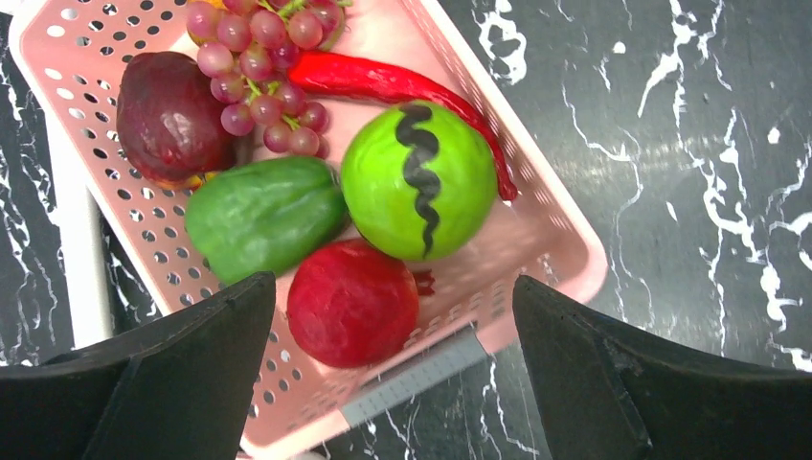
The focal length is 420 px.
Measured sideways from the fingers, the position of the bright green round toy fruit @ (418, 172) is 1.1 cm right.
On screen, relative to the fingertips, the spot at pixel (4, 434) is lower.
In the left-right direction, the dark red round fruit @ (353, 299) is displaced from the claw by 2.0 cm left.
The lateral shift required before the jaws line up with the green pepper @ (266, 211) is 7.0 cm left.
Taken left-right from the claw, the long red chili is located 3.7 cm left.
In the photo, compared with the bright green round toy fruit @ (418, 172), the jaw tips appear lower.
